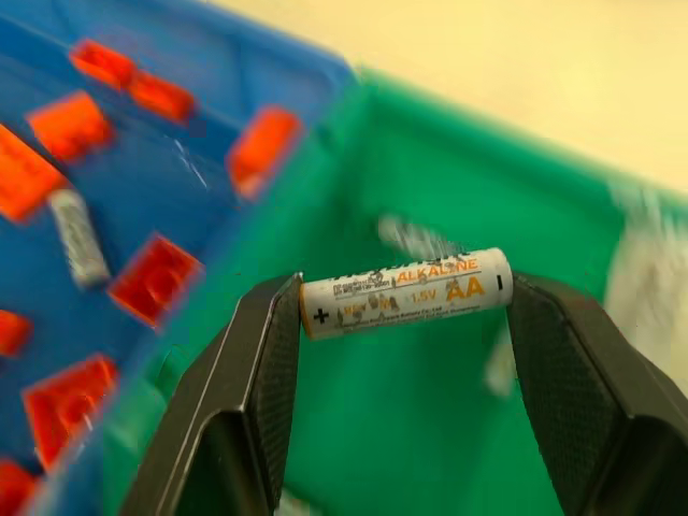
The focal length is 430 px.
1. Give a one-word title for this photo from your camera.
Sorting
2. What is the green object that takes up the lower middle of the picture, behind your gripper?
A green plastic bin
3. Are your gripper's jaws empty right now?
No, they are holding something.
4. What is the depth separation between pixel 558,378 and the AA battery at 405,294, the farther of the two? Answer in cm. Leave out the unit.
2.2
5. How much farther than pixel 345,129 is pixel 239,79 from the camera? Answer in cm. Leave out the unit.
4.0
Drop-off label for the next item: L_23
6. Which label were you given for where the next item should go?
The next item should go to L_23.
